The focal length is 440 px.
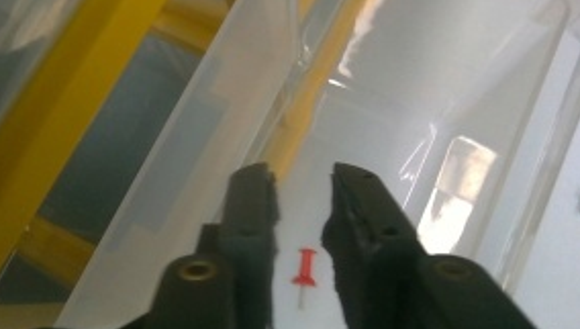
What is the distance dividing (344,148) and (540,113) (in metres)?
0.13

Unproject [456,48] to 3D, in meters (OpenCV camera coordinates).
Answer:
(0.114, -0.080, 0.316)

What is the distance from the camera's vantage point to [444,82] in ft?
1.01

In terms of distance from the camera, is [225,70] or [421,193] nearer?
[225,70]

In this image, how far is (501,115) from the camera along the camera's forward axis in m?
0.30

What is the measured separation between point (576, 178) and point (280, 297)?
0.20 m

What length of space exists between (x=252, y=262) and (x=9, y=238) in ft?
0.16

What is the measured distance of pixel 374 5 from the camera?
1.069 feet

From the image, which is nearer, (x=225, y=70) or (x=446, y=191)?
(x=225, y=70)

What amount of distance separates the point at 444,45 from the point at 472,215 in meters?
0.12

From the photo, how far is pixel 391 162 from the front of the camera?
295 millimetres

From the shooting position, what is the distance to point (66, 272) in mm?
164

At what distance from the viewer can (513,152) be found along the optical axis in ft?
0.97

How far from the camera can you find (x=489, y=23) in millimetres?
321

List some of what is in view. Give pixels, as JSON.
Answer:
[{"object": "pulled-out clear drawer", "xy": [476, 82]}]

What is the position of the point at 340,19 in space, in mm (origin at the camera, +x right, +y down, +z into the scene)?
(32, -95, 296)

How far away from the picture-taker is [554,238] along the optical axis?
0.922ft

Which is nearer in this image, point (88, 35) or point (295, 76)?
point (88, 35)
